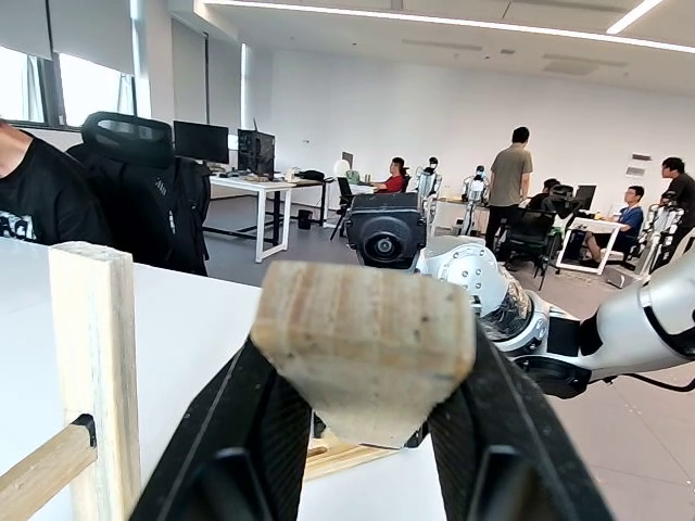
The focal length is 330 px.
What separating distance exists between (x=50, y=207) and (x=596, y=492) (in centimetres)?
112.5

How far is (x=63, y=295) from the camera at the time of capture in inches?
6.51

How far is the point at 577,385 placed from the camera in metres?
0.311

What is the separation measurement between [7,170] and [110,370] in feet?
3.213

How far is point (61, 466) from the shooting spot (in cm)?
16.9

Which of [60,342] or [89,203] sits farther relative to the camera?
[89,203]

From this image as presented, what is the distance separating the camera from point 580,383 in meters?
0.310

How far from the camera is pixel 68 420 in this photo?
0.605 ft

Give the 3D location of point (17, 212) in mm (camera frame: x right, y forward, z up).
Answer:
(-828, 794, 170)

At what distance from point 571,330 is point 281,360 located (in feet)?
1.096

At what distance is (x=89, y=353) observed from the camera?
174 millimetres

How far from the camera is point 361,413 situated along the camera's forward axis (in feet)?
0.251

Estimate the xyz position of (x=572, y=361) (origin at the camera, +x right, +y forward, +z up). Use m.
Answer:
(0.202, 0.308, -0.075)

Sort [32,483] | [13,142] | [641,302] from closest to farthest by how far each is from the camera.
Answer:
[32,483] < [641,302] < [13,142]

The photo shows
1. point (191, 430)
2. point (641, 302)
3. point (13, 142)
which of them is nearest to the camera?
point (191, 430)

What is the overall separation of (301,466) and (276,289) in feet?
0.139

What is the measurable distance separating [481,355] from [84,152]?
1.277 m

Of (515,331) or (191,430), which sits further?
(515,331)

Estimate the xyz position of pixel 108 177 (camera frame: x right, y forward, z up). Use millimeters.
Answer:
(-728, 963, 305)

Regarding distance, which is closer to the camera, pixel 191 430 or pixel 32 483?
pixel 191 430

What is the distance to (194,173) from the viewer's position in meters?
1.106

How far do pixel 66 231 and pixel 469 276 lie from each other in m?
1.005

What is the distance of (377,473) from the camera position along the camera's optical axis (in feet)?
1.055
